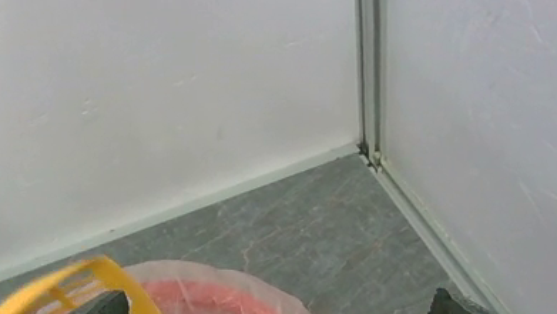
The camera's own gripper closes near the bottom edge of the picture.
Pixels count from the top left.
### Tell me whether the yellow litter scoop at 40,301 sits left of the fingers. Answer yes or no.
yes

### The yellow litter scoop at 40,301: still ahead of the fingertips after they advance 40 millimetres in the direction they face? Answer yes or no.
yes

